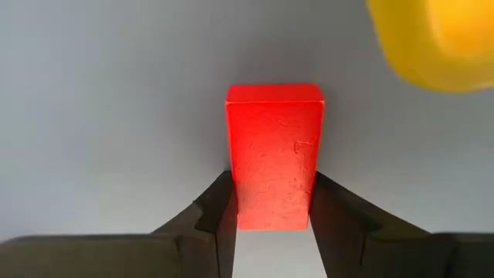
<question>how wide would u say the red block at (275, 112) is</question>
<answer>My estimate is 30 millimeters.</answer>
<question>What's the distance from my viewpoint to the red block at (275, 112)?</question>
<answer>About 79 millimeters.</answer>
